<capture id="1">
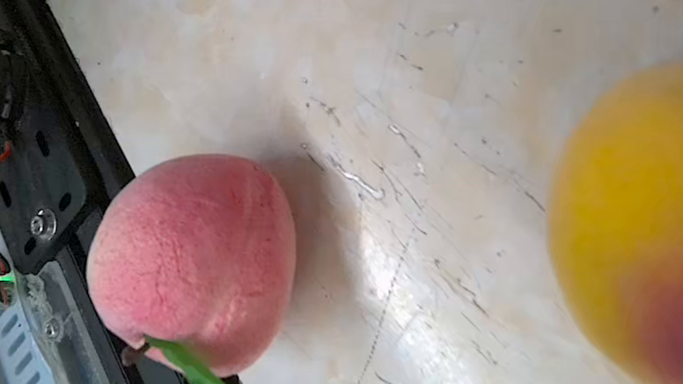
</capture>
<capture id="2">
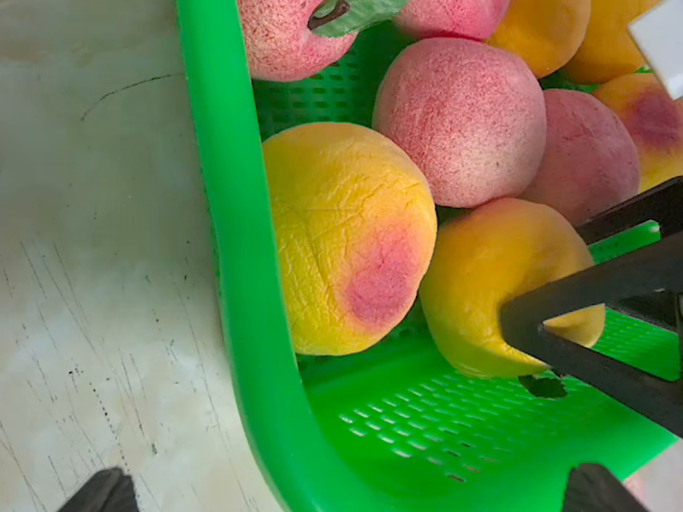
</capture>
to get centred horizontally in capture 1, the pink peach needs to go right.
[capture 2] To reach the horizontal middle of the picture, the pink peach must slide left.
